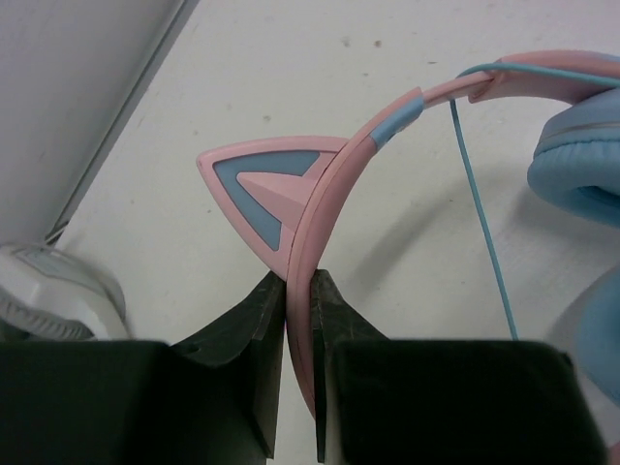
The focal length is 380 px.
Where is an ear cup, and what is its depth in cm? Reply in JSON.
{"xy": [573, 173], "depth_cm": 14.7}
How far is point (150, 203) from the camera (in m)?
0.38
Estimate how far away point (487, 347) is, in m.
0.04
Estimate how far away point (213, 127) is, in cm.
35.5
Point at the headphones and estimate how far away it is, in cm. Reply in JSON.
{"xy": [281, 189], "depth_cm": 13.5}
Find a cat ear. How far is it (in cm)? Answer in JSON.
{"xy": [262, 181], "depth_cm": 13.6}
